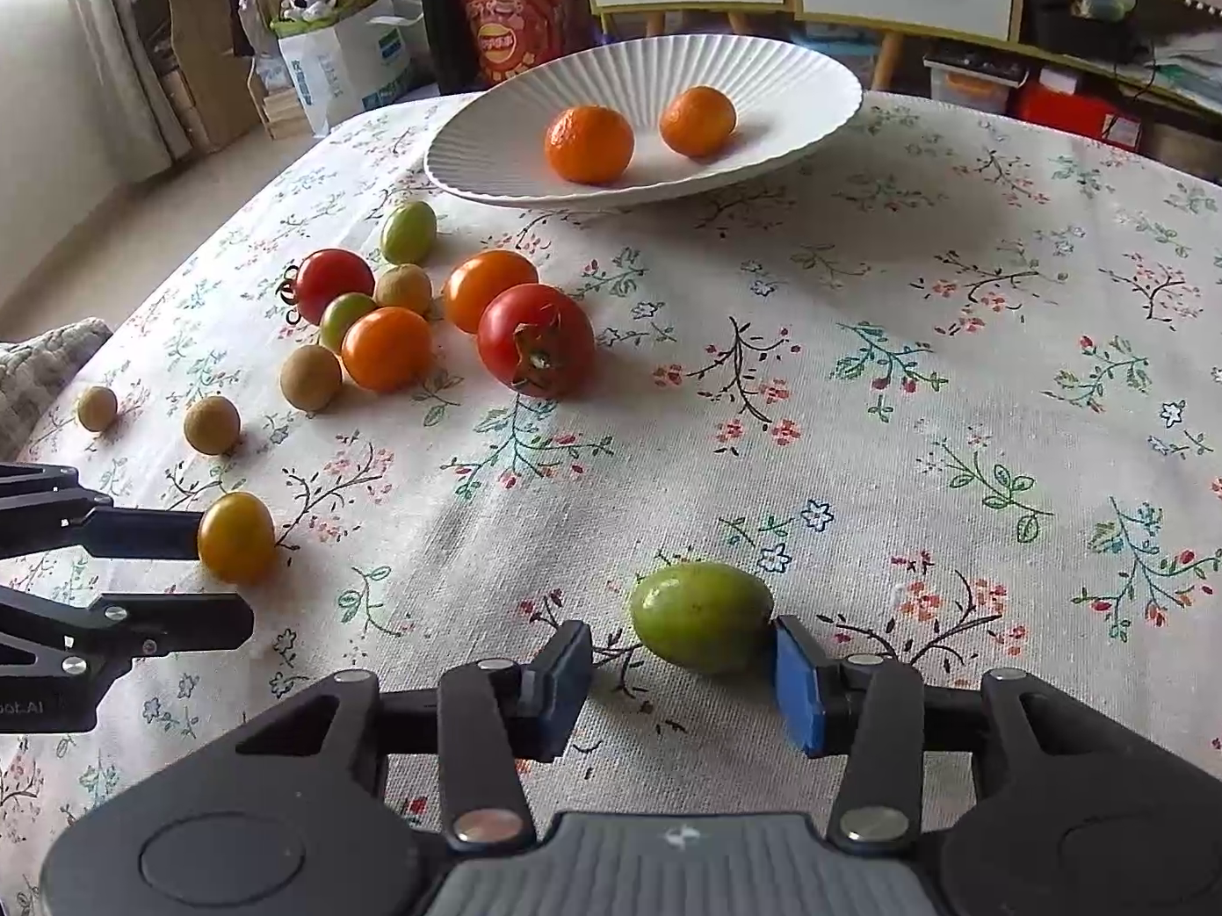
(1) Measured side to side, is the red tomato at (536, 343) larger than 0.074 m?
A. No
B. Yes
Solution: A.
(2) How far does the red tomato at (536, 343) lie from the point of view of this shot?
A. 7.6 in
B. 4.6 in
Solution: A.
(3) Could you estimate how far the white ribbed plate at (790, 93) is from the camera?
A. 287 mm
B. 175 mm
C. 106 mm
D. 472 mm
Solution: A.
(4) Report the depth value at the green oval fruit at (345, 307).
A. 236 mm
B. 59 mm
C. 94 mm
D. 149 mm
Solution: A.
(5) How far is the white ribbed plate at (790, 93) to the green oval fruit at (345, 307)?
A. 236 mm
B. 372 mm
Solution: A.
